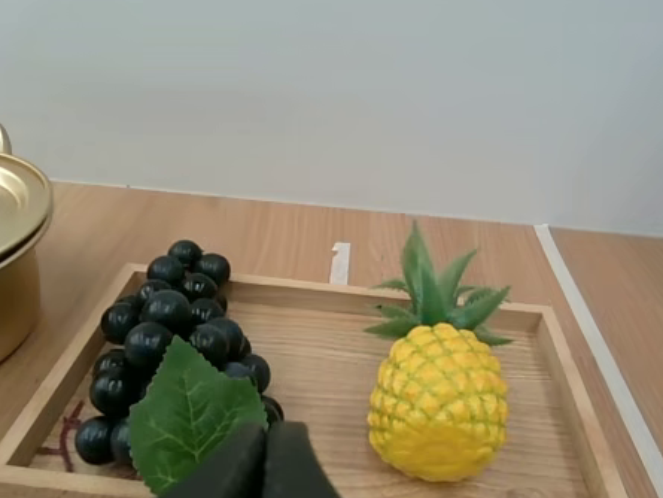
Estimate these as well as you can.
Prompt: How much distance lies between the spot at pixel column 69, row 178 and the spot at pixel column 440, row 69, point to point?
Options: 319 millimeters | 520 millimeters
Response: 319 millimeters

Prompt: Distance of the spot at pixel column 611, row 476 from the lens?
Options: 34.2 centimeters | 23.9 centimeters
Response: 23.9 centimeters

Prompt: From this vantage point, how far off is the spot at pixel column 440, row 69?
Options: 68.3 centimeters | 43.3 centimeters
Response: 43.3 centimeters

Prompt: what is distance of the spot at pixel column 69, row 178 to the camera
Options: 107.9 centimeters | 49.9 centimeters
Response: 49.9 centimeters

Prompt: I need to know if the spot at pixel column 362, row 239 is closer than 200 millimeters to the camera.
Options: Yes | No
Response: No

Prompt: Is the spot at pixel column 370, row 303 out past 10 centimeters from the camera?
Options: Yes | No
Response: Yes

